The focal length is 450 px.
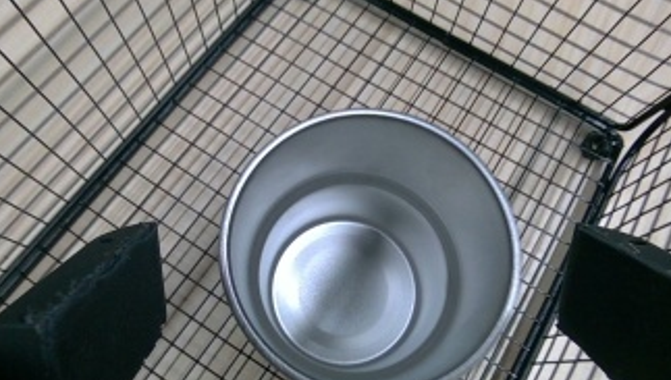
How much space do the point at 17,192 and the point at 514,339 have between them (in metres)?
0.241

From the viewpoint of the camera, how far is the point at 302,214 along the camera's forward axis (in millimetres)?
166

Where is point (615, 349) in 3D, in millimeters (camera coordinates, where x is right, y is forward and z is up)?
(48, 76, -27)

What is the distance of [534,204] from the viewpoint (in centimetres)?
22.5

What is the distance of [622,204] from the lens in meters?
0.230

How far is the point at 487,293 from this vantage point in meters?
0.126

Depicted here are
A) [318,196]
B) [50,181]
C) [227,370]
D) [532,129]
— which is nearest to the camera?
[318,196]

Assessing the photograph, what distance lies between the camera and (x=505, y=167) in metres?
0.231

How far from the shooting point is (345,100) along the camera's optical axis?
240 mm

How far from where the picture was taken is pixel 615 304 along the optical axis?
0.076 meters

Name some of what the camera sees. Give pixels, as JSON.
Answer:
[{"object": "steel cup", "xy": [370, 252]}]

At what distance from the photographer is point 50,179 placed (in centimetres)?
21.2

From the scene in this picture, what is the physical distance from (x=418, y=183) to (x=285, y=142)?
51 millimetres

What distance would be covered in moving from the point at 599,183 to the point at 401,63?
118mm

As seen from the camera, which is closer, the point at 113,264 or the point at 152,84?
the point at 113,264

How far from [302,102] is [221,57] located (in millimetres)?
51

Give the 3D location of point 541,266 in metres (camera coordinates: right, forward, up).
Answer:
(0.097, 0.213, -0.036)

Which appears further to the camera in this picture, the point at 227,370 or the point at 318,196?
the point at 227,370
